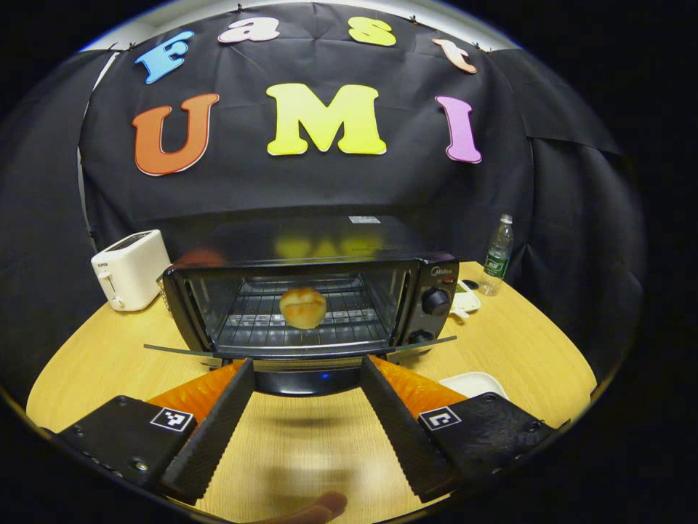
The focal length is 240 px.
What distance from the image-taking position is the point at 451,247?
728 mm

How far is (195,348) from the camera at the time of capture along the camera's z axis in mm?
228

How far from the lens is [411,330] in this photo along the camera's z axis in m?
0.260

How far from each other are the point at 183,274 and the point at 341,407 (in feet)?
0.825

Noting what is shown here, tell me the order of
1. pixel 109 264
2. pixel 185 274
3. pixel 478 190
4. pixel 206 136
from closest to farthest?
pixel 185 274, pixel 109 264, pixel 206 136, pixel 478 190

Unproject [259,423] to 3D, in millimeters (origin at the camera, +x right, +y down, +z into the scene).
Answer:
(-94, 217, 194)

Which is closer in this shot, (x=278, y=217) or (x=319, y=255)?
(x=319, y=255)

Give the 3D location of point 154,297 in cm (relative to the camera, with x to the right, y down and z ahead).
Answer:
(-44.9, 9.4, 39.8)

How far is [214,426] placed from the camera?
0.060m

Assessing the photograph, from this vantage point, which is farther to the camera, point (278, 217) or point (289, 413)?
point (278, 217)

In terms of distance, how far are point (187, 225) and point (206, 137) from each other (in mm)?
282

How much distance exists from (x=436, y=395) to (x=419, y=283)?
0.151 meters

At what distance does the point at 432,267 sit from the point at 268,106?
58.4cm

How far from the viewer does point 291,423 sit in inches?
8.01

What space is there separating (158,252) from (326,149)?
20.56 inches

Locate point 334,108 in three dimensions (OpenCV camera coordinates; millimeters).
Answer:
(-15, -460, 487)

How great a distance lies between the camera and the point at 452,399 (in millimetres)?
85

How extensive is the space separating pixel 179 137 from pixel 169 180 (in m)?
0.146

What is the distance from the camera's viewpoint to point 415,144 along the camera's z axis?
56.6 cm

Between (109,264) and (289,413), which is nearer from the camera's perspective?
(289,413)

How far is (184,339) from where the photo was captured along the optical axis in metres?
0.219

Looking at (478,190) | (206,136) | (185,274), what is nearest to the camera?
(185,274)

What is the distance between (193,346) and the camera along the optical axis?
0.741 feet
